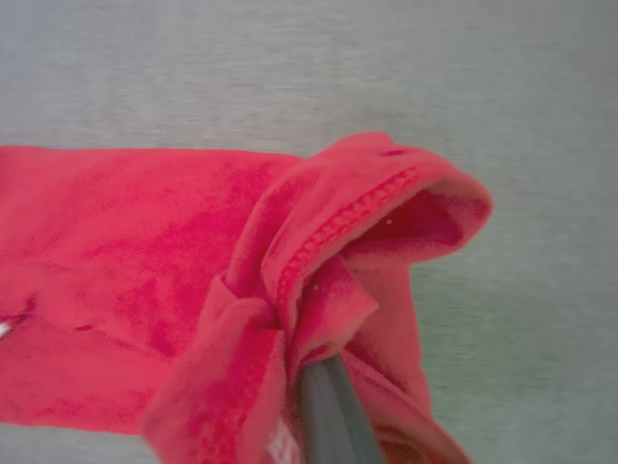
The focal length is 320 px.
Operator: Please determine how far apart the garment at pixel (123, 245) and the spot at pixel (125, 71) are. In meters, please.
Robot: 0.120 meters
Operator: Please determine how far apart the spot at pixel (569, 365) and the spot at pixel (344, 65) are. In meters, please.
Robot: 0.191 meters
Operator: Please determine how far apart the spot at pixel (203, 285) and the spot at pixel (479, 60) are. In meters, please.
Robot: 0.196 meters
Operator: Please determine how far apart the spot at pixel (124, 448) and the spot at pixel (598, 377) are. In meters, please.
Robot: 0.233 meters
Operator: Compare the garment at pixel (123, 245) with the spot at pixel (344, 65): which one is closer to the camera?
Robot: the garment at pixel (123, 245)
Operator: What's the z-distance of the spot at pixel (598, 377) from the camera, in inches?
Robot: 5.7 inches
